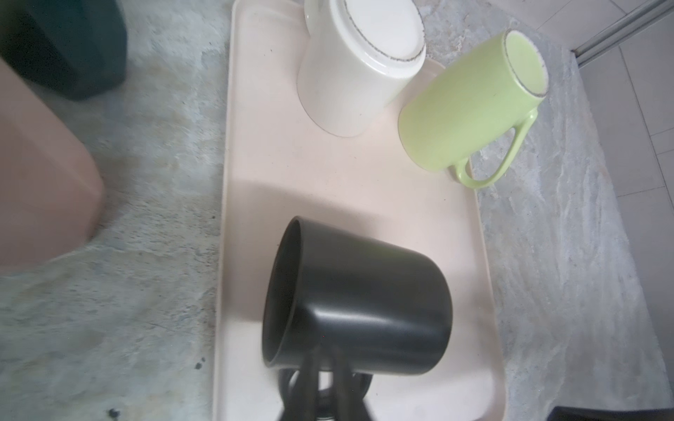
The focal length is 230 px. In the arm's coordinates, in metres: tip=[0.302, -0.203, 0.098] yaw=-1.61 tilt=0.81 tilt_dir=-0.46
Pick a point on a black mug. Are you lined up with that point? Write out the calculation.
Black mug: at (359, 294)
Where the gripper would land if it went straight down: (323, 360)
Gap right in the picture ≈ 0.024 m
Gap up in the picture ≈ 0.024 m
Picture right, in the arm's axes = (cos(yaw), sin(yaw)) = (cos(-1.61), sin(-1.61)) = (-0.039, -0.999)
Picture up, in the arm's axes = (-sin(yaw), cos(yaw)) = (0.999, -0.039)
Move = gap right * picture right + gap up * picture up = 0.024 * (-0.039, -0.999) + 0.024 * (0.999, -0.039) = (0.023, -0.025) m
New position = tip + move = (0.302, -0.203) + (0.023, -0.025) = (0.325, -0.228) m
Length of the move = sqrt(0.023^2 + (-0.025)^2) = 0.034 m
Lined up (within 0.02 m)? 0.034 >= 0.02, so no
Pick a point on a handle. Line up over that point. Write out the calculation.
Handle: at (523, 126)
Where the gripper would land if it went straight down: (323, 360)
Gap right in the picture ≈ 0.183 m
Gap up in the picture ≈ 0.150 m
Picture right, in the arm's axes = (cos(yaw), sin(yaw)) = (cos(-1.61), sin(-1.61)) = (-0.039, -0.999)
Picture up, in the arm's axes = (-sin(yaw), cos(yaw)) = (0.999, -0.039)
Move = gap right * picture right + gap up * picture up = 0.183 * (-0.039, -0.999) + 0.150 * (0.999, -0.039) = (0.143, -0.189) m
New position = tip + move = (0.302, -0.203) + (0.143, -0.189) = (0.445, -0.392) m
Length of the move = sqrt(0.143^2 + (-0.189)^2) = 0.237 m
Already lined up (within 0.02 m)? 0.237 >= 0.02, so no
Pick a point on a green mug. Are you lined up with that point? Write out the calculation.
Green mug: at (485, 95)
Where the gripper would land if it went straight down: (323, 360)
Gap right in the picture ≈ 0.142 m
Gap up in the picture ≈ 0.166 m
Picture right, in the arm's axes = (cos(yaw), sin(yaw)) = (cos(-1.61), sin(-1.61)) = (-0.039, -0.999)
Picture up, in the arm's axes = (-sin(yaw), cos(yaw)) = (0.999, -0.039)
Move = gap right * picture right + gap up * picture up = 0.142 * (-0.039, -0.999) + 0.166 * (0.999, -0.039) = (0.160, -0.148) m
New position = tip + move = (0.302, -0.203) + (0.160, -0.148) = (0.462, -0.351) m
Length of the move = sqrt(0.160^2 + (-0.148)^2) = 0.218 m
Lined up (within 0.02 m)? 0.218 >= 0.02, so no
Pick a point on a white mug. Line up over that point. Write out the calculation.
White mug: at (366, 50)
Where the gripper would land if it went straight down: (323, 360)
Gap right in the picture ≈ 0.034 m
Gap up in the picture ≈ 0.168 m
Picture right, in the arm's axes = (cos(yaw), sin(yaw)) = (cos(-1.61), sin(-1.61)) = (-0.039, -0.999)
Picture up, in the arm's axes = (-sin(yaw), cos(yaw)) = (0.999, -0.039)
Move = gap right * picture right + gap up * picture up = 0.034 * (-0.039, -0.999) + 0.168 * (0.999, -0.039) = (0.167, -0.041) m
New position = tip + move = (0.302, -0.203) + (0.167, -0.041) = (0.469, -0.244) m
Length of the move = sqrt(0.167^2 + (-0.041)^2) = 0.172 m
Already lined up (within 0.02 m)? 0.172 >= 0.02, so no
